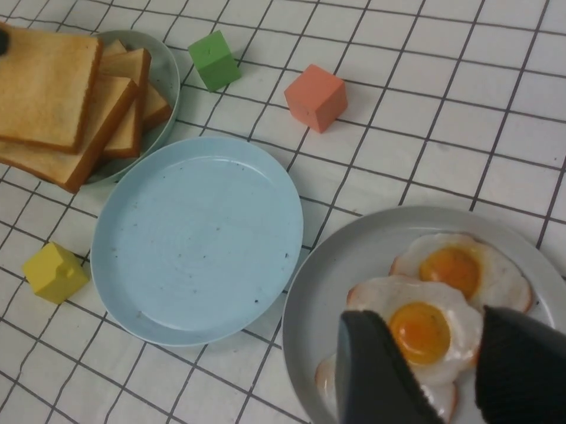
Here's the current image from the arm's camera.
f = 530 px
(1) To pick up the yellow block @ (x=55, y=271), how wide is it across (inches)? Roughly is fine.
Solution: 2
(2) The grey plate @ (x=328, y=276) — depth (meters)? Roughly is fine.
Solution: 0.41
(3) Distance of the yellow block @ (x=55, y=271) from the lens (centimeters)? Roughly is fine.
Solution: 46
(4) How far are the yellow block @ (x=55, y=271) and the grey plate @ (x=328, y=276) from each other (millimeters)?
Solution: 227
